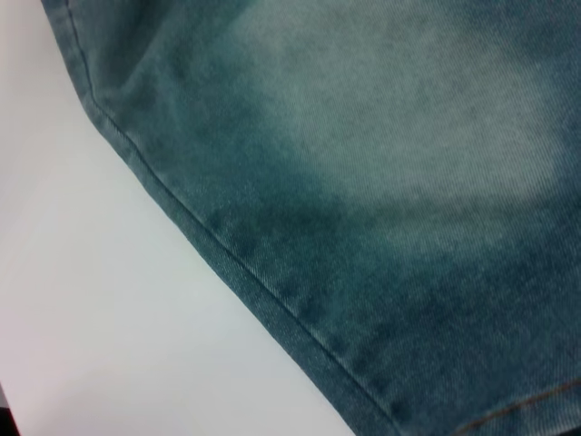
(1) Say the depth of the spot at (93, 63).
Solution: Approx. 343 mm.
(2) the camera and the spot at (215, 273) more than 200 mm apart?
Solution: Yes.
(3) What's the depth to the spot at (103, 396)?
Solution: Approx. 274 mm.
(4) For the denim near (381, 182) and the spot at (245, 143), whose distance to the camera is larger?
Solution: The spot at (245, 143).
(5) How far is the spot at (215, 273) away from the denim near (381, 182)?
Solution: Approx. 92 mm.
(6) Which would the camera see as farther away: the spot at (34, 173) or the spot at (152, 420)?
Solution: The spot at (34, 173).
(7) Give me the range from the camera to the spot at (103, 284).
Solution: Approx. 294 mm.
